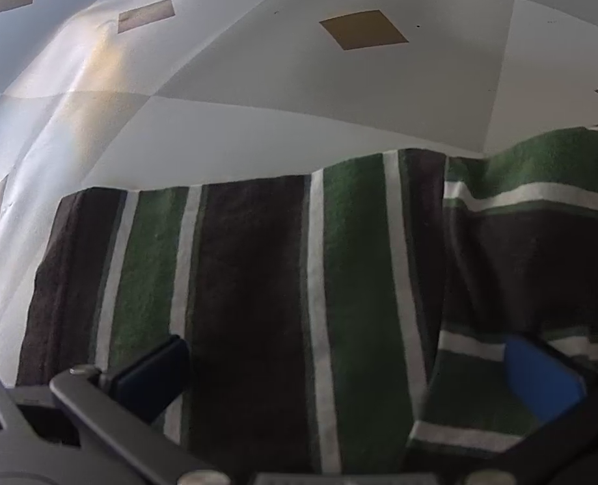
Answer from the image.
(1) How long would a straight line from the striped shirt located at (x=272, y=287) to the spot at (x=436, y=35) be in centimeters?
Solution: 19.7
(2) How far from the camera would you say the striped shirt located at (x=272, y=287) is in centimeters?
Solution: 16.4
(3) For my depth test, please say which of the spot at (x=112, y=160) and the spot at (x=464, y=218) is the farther object.
Solution: spot at (x=112, y=160)
(4) Which is the far one, the spot at (x=436, y=35) or the spot at (x=520, y=125)?
Solution: spot at (x=436, y=35)
